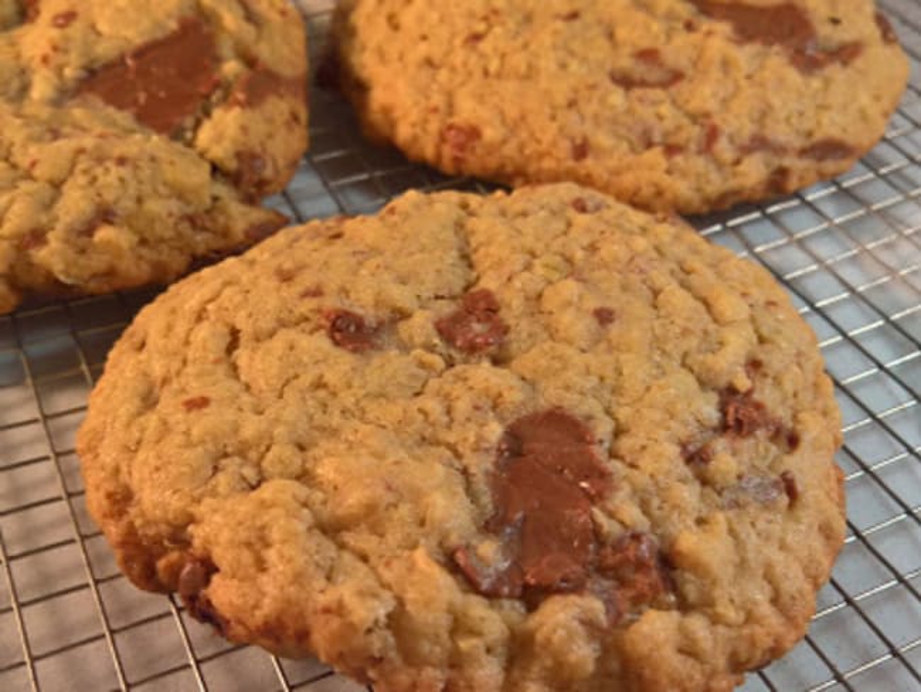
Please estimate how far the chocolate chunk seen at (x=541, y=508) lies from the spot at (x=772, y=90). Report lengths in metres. ~0.095 m
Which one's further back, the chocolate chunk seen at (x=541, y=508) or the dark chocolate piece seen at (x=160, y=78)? The dark chocolate piece, by depth.
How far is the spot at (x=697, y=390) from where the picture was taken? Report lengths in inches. About 7.9 in from the camera.
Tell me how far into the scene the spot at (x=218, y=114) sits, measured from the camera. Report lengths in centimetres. 23.9 cm, roughly.
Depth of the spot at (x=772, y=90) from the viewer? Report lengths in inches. Somewhere near 10.0 in.
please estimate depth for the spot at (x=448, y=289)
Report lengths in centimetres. 21.1 cm.
